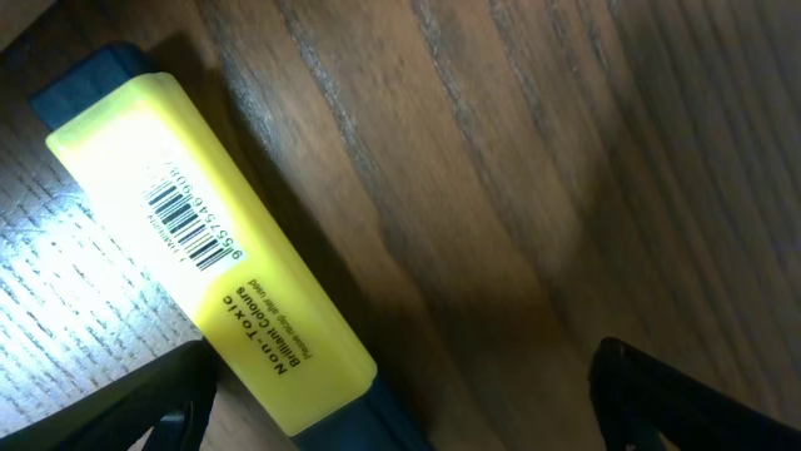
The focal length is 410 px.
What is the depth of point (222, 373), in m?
0.099
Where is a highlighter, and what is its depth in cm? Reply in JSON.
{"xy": [134, 144], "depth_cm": 7.2}
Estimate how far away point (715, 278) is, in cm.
10.5
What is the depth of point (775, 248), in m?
0.104
